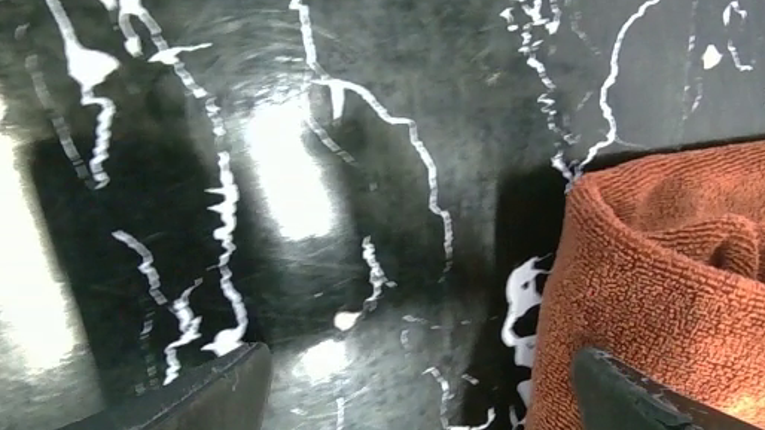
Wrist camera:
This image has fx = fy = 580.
**How far is the brown towel at (x=747, y=339) displaced sideways from the gripper fingers?
A. left 73 mm B. right 73 mm**
B.

